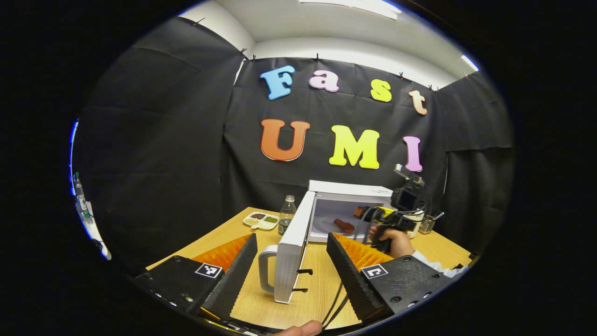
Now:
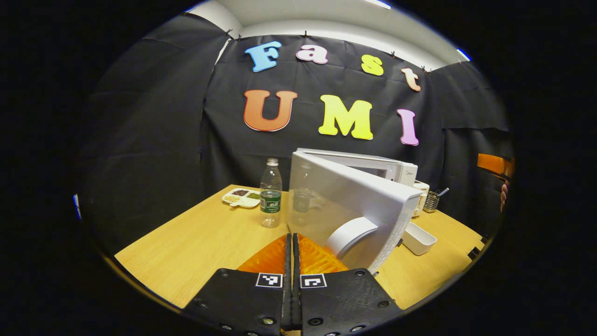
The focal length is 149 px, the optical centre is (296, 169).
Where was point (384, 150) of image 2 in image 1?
[389, 178]
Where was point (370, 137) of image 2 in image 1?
[376, 166]
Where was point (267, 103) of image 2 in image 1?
[282, 133]
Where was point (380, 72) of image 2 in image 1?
[388, 97]
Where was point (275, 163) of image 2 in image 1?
[292, 199]
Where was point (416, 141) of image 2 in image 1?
[420, 167]
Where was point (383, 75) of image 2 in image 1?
[391, 101]
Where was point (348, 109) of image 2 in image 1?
[356, 139]
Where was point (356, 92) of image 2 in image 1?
[365, 121]
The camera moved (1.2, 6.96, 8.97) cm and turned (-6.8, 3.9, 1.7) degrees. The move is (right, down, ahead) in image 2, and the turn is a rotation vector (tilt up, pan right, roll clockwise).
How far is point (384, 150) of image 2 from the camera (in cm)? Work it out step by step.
Match in image 1: (389, 178)
Lens distortion: too large to triangulate
Estimated depth ≈ 76.8 cm
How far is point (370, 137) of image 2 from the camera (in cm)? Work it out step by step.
Match in image 1: (376, 166)
Lens distortion: too large to triangulate
Estimated depth ≈ 78.6 cm
